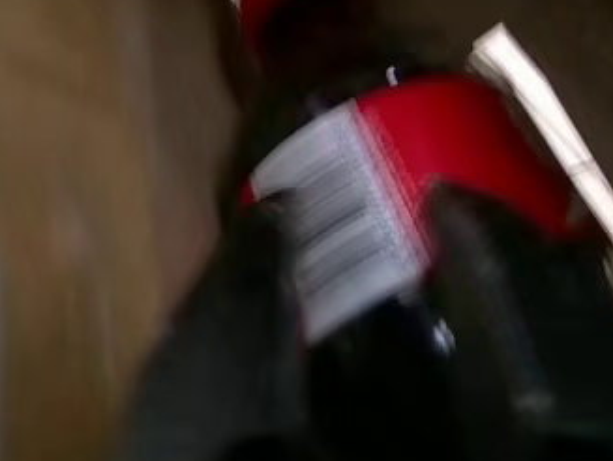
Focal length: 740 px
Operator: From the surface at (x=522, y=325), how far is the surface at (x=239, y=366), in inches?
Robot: The distance is about 1.0 in.
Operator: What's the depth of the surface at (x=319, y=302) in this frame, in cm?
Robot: Around 10.1 cm.
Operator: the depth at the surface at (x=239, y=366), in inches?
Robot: That's 2.7 in.
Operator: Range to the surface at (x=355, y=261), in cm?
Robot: Around 10.0 cm.
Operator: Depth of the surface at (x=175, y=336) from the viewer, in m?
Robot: Looks like 0.073 m.
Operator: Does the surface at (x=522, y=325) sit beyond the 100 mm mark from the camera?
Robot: No
